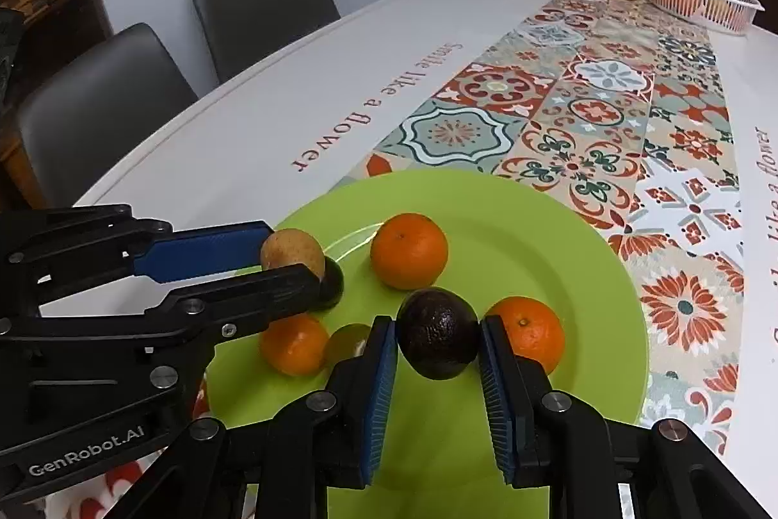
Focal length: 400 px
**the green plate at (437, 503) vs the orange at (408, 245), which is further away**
the orange

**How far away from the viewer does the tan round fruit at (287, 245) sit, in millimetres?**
144mm

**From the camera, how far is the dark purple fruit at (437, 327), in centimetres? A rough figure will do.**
11cm

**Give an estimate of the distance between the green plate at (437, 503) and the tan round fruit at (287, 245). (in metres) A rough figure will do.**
0.12m

